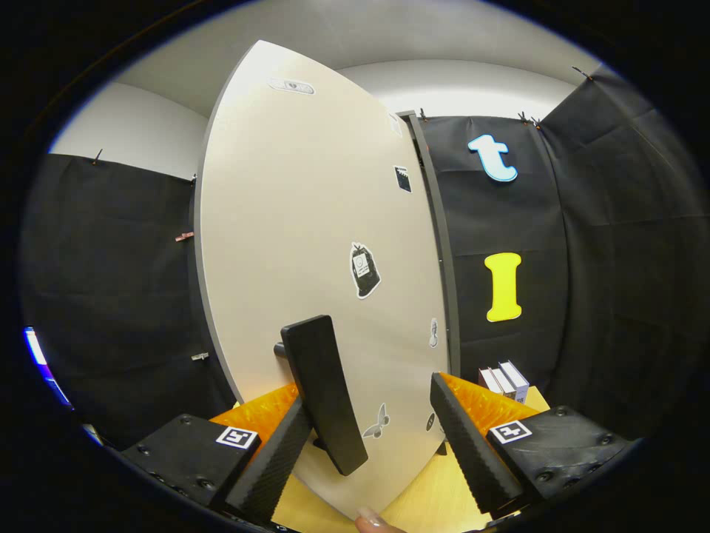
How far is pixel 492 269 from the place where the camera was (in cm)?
72.1

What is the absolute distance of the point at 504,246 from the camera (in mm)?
712

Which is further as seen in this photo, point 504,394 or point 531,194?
point 531,194

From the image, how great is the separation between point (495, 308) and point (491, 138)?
75.9 centimetres

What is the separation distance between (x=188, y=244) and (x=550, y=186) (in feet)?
5.27

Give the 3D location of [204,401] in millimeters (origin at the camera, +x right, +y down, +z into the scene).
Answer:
(-710, 688, 778)

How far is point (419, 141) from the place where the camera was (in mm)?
338

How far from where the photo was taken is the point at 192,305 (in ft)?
3.03

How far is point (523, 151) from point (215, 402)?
1839 millimetres

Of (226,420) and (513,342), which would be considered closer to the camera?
(226,420)

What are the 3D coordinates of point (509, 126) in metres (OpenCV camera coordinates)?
(0.640, -0.706, 0.706)

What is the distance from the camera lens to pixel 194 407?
0.72 m

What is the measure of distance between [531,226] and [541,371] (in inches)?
25.54

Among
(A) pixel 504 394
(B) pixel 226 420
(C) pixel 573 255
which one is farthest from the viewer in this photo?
(C) pixel 573 255

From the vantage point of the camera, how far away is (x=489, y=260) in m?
0.72

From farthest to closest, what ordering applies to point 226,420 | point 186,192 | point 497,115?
point 186,192 → point 497,115 → point 226,420

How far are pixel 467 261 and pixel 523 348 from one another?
0.43 meters

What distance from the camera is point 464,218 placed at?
2.449ft

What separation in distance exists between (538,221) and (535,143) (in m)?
0.42

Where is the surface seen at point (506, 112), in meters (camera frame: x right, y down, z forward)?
(0.661, -0.826, 0.714)

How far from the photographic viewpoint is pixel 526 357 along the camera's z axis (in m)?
0.67

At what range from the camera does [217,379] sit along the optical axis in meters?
0.88

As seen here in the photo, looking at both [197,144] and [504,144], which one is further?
[197,144]
